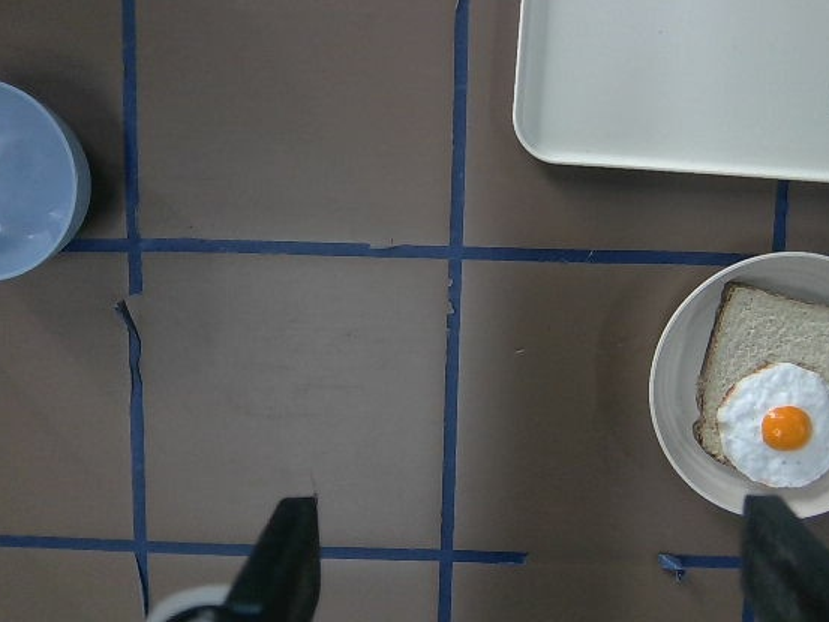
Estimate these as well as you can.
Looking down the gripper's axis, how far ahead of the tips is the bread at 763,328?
13.5 in
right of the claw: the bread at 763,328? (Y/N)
Y
